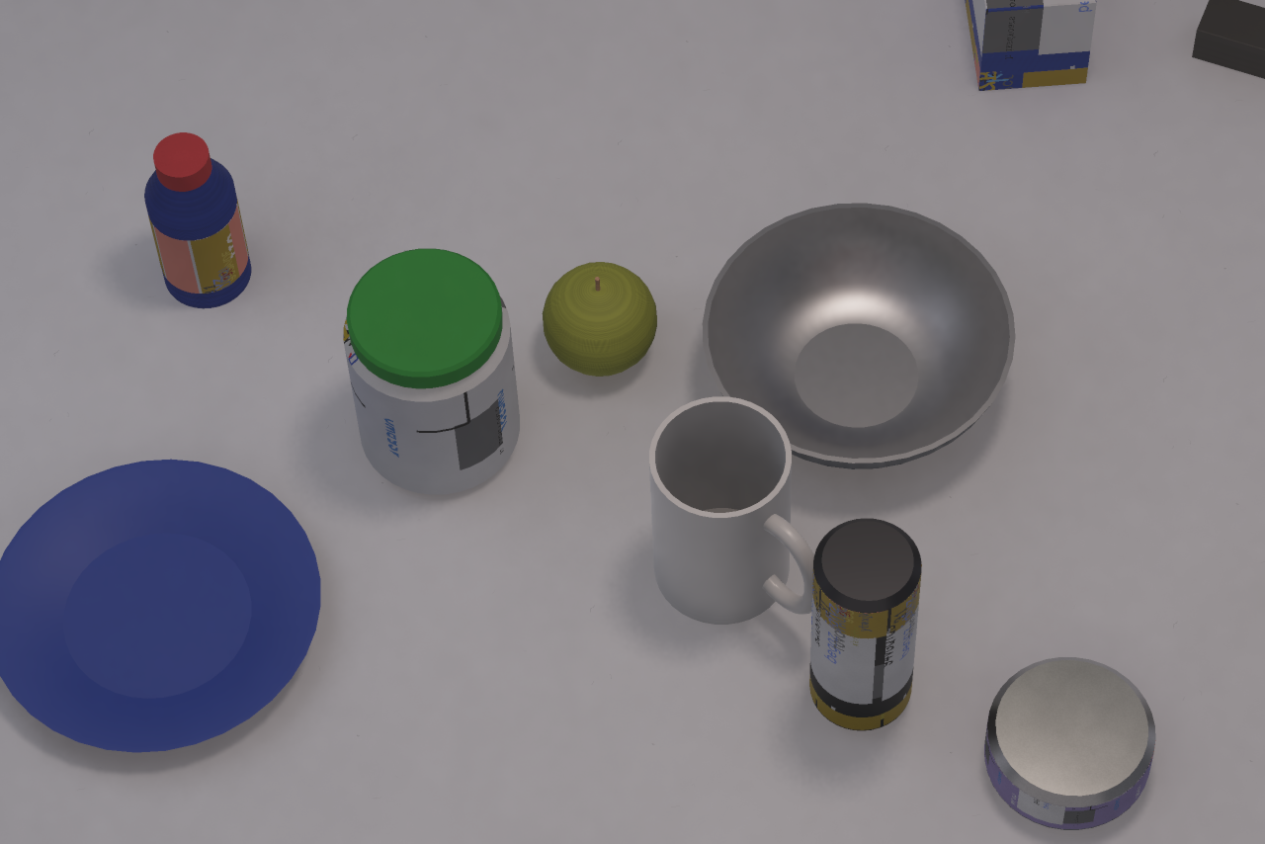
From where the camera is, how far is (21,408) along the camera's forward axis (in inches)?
76.52

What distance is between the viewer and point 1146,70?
204.6 centimetres

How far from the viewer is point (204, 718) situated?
182.2 centimetres

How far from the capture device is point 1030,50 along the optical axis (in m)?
2.012

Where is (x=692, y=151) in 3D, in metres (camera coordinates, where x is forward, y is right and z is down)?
(2.024, 0.034, -0.155)

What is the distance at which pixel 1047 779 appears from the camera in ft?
5.798

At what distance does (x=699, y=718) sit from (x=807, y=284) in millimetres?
270

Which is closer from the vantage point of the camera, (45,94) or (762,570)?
(762,570)

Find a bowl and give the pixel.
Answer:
(861, 333)

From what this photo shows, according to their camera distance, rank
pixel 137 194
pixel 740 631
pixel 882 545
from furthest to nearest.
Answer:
pixel 137 194 > pixel 740 631 > pixel 882 545

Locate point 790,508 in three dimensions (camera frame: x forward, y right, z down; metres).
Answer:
(1.817, 0.081, 0.045)

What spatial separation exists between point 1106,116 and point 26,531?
657mm

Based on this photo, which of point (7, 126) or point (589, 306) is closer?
point (589, 306)

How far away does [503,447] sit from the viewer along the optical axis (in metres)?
1.894

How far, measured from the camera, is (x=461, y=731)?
183.0cm

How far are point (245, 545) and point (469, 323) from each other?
0.591 feet

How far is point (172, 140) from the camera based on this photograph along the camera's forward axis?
1.900 metres

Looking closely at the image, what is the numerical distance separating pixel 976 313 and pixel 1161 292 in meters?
0.113

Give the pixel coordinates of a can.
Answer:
[864, 623]
